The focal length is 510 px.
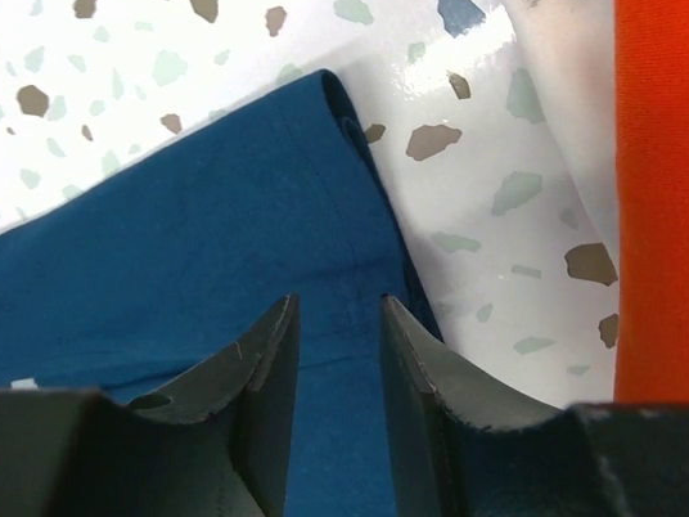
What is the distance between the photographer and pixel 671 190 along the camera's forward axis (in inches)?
3.85

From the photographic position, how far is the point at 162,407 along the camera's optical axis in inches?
2.75

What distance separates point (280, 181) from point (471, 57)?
85mm

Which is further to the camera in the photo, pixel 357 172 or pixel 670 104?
pixel 357 172

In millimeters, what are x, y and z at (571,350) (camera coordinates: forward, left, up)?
(191, -86, -35)

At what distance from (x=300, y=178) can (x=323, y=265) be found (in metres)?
0.038

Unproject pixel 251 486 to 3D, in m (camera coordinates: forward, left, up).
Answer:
(0.077, 0.014, -0.034)

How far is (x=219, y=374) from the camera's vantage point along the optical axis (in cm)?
8.8

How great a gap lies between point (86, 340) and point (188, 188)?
0.111 m

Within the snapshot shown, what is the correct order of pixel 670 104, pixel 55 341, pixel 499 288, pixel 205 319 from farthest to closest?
pixel 55 341
pixel 205 319
pixel 499 288
pixel 670 104

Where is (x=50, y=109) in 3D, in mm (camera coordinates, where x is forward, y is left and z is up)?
(245, 145, 73)

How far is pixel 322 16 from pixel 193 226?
10.4 centimetres

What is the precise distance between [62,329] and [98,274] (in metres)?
0.045

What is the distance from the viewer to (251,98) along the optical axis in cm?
20.6

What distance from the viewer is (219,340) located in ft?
0.789

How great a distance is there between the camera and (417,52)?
0.178 metres

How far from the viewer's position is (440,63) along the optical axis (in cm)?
17.6

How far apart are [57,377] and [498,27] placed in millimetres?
285

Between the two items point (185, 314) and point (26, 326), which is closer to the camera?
point (185, 314)

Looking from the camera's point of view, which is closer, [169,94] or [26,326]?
[169,94]

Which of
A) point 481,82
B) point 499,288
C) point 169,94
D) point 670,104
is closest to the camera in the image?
point 670,104

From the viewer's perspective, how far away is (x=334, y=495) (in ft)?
0.822

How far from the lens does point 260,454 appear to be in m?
0.084
